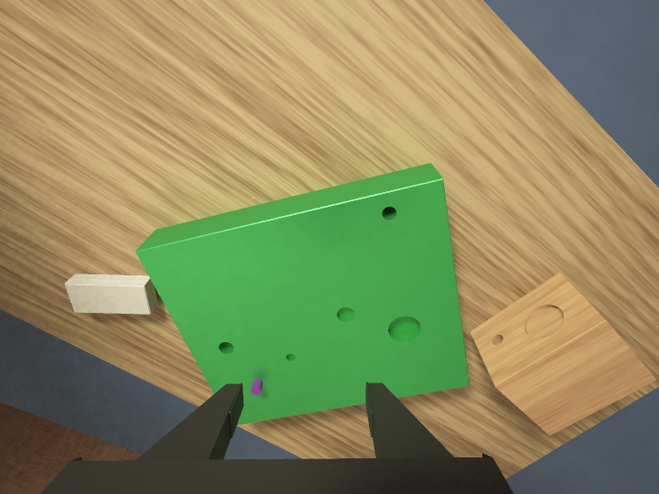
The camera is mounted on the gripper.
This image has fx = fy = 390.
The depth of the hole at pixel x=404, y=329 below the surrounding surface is 7 mm.
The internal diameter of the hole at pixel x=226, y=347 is 10 mm.
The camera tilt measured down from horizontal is 62 degrees.
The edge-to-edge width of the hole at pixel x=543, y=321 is 25 mm.
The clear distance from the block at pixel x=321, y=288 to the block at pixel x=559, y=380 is 11 mm.
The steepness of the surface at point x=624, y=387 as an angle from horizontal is 0 degrees.
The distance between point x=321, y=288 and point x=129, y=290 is 129 mm.
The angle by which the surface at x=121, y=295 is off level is 0 degrees.
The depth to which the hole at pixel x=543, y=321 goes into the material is 3 mm.
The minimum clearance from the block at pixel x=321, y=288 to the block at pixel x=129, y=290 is 18 mm.
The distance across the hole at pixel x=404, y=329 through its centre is 21 mm.
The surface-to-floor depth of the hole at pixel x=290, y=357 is 3 mm.
